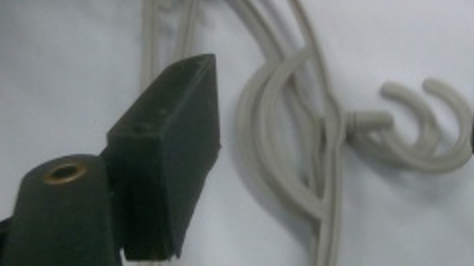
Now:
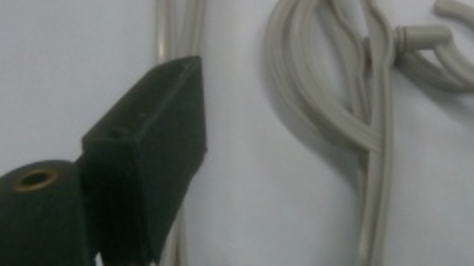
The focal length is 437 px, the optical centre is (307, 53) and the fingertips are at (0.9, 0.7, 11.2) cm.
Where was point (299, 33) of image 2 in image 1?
[266, 112]
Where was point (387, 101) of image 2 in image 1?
[337, 175]
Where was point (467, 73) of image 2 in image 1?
[403, 153]
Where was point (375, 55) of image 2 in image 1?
[329, 133]
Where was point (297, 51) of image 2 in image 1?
[263, 128]
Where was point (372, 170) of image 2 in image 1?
[323, 237]
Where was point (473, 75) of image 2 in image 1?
[407, 155]
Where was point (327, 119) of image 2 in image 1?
[286, 191]
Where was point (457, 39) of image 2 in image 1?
[398, 120]
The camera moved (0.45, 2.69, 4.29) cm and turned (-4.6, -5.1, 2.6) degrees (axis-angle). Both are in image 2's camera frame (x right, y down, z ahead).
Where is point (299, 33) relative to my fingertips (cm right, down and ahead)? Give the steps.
Same point in image 1: (266, 112)
Lens distortion: small
Corrected for the turn = (266, 112) rotated by (4.6, 5.1, -2.6) degrees = (307, 77)
Disparity in y = 77 - 33 = 44 px
Pixels from centre = 77 - 53 = 24 px
Depth = (focal length * move down - pixels from centre * move ahead) / disparity = (437 * 2.69 - 24 * 4.29) / 44 = (1175.53 - 102.96) / 44 = 1072.57 / 44 = 24.4 cm
Right of the camera = (x - centre x) * depth / focal length = (299 - 307) * 24.4 / 437 = -0.4 cm
Down from the camera = (y - centre y) * depth / focal length = (33 - 53) * 24.4 / 437 = -1.1 cm
Offset = (right, down, depth) - fingertips = (-0.4, -1.1, 24.4) - (0.9, 0.7, 11.2) = (-1.3, -1.8, 13.2) cm
Between the fingers? no
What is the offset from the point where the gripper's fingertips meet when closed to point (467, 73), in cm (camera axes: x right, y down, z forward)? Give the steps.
Same point in image 1: (403, 153)
Lens distortion: small
Corrected for the turn = (403, 153) rotated by (4.6, 5.1, -2.6) degrees = (447, 113)
Disparity in y = 113 - 73 = 40 px
Pixels from centre = 113 - 53 = 60 px
Depth = (focal length * move down - pixels from centre * move ahead) / disparity = (437 * 2.69 - 60 * 4.29) / 40 = (1175.53 - 257.4) / 40 = 918.13 / 40 = 23.0 cm
Right of the camera = (x - centre x) * depth / focal length = (467 - 307) * 23.0 / 437 = 8.4 cm
Down from the camera = (y - centre y) * depth / focal length = (73 - 53) * 23.0 / 437 = 1.1 cm
Offset = (right, down, depth) - fingertips = (8.4, 1.1, 23.0) - (0.9, 0.7, 11.2) = (7.5, 0.4, 11.8) cm
Between the fingers? no
